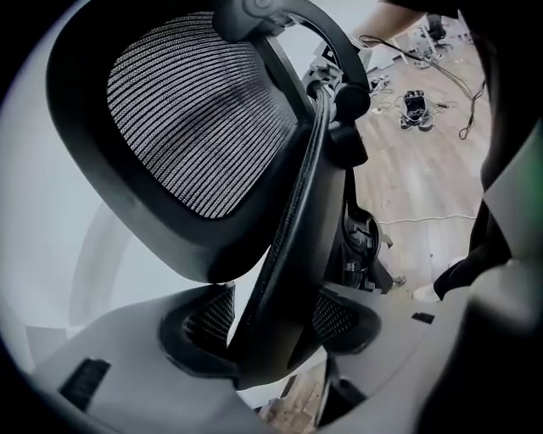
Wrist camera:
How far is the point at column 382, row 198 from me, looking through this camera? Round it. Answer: 91 centimetres
